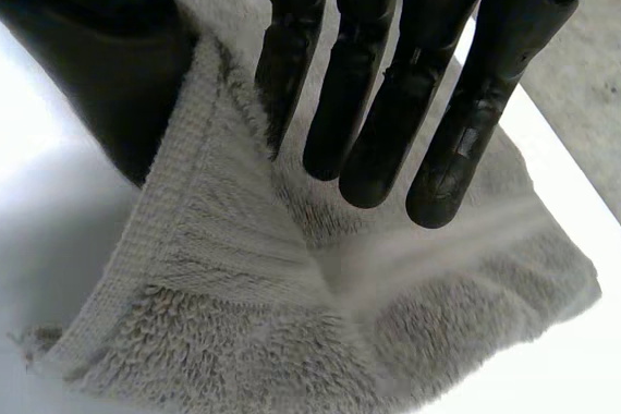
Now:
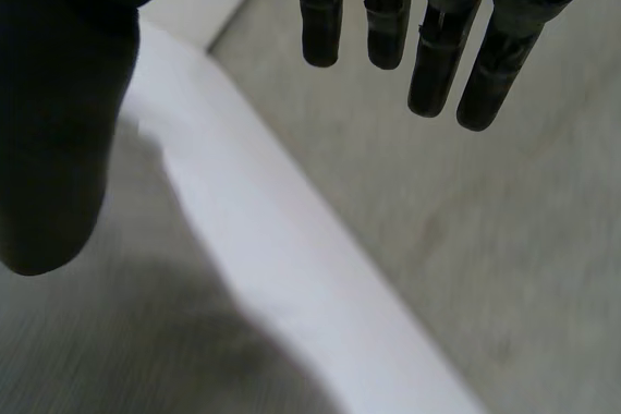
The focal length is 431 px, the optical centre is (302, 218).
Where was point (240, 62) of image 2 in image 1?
out of view
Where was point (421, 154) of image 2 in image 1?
out of view
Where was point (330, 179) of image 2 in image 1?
out of view
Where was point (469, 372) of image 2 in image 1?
[562, 115]
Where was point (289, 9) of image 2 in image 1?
out of view
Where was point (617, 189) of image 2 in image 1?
out of view
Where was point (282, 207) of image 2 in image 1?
out of view
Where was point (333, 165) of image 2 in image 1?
out of view
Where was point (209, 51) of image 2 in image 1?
out of view
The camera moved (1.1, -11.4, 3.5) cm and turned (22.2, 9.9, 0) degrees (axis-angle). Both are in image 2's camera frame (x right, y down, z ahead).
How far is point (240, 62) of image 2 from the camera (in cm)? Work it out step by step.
In image 1: out of view, so can't triangulate
Depth ≈ 86.0 cm
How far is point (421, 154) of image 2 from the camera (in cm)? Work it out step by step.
In image 1: out of view, so can't triangulate
Depth ≈ 64.5 cm
